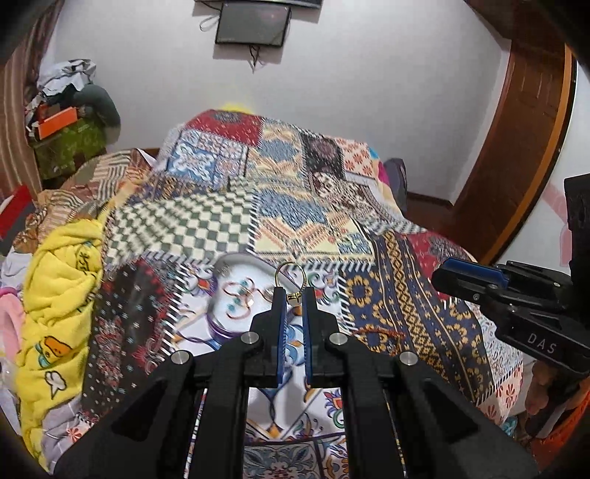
Is the spot at pixel x=163, y=109 set back farther from the camera than the spot at pixel x=324, y=184?

Yes.

Is the spot at pixel x=454, y=227 set back farther from the camera than the spot at pixel x=368, y=55?

Yes.

Is the spot at pixel x=267, y=126 set back farther from the camera than the spot at pixel x=224, y=207?

Yes.

How far is the spot at pixel x=267, y=126 away from the spot at pixel x=454, y=227?

About 194.1 cm.

So is the spot at pixel x=325, y=87 further from the camera than 250 cm, would you say?

No.

Give an estimate of the distance between the spot at pixel x=324, y=184 and the spot at pixel x=224, y=207.

About 39.1 cm.

What is the true 3D distance from the spot at pixel x=163, y=109 to the spot at pixel x=325, y=87?

About 107.6 cm.

